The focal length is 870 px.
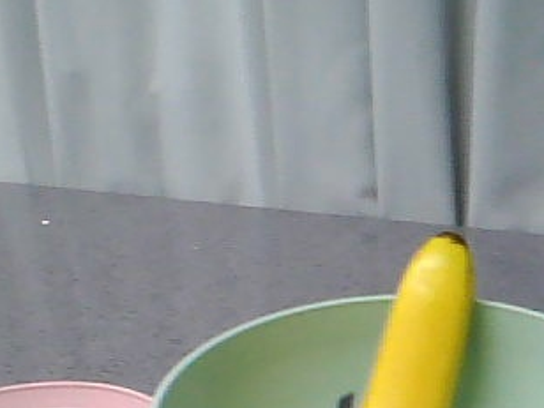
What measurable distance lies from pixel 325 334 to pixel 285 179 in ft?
1.672

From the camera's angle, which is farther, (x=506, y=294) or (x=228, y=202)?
(x=228, y=202)

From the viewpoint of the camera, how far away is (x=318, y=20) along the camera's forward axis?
2.838 feet

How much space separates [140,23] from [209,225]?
24.7 cm

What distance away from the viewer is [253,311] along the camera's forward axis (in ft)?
2.252

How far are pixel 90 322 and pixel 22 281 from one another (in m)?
0.130

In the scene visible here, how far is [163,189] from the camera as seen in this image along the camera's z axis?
1.032 meters

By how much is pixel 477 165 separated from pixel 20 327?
438mm

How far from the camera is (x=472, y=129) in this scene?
819mm

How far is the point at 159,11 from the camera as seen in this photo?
3.181 feet

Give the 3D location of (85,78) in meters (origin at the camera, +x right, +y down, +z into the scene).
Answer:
(-0.216, -0.145, 1.040)

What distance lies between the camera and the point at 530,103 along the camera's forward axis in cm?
79.4

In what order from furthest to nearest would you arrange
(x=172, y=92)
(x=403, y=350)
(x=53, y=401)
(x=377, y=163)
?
(x=172, y=92)
(x=377, y=163)
(x=53, y=401)
(x=403, y=350)

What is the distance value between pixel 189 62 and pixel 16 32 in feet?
0.813

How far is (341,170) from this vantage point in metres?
0.902

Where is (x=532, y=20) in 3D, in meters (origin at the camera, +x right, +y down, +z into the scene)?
(0.230, -0.161, 0.771)

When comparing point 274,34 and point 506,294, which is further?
point 274,34

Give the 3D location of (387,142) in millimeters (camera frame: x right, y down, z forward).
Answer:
(115, -61, 861)

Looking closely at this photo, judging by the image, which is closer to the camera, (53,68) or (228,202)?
(228,202)

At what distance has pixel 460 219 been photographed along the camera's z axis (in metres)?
0.859

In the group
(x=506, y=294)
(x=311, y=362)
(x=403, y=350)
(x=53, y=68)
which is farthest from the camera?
(x=53, y=68)

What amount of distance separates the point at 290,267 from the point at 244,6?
28.9cm

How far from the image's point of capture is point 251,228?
0.886 m
